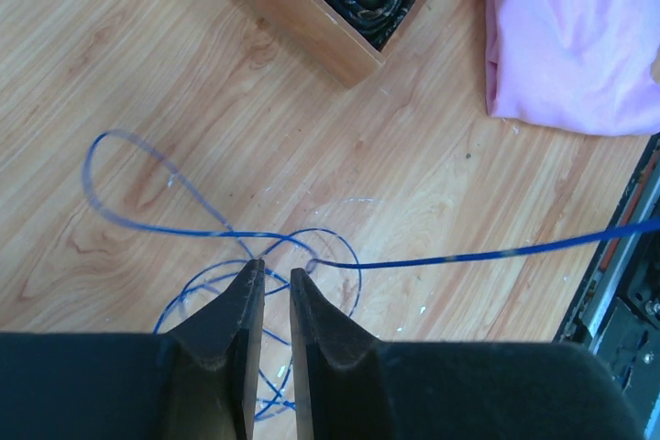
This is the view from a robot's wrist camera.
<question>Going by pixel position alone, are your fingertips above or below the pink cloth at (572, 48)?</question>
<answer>below</answer>
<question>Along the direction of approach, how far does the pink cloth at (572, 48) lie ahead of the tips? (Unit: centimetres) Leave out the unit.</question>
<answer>26.3</answer>
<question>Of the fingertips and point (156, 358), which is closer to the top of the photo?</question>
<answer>the fingertips</answer>
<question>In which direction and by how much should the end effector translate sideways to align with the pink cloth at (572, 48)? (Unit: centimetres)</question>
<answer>25.5 to the right</answer>
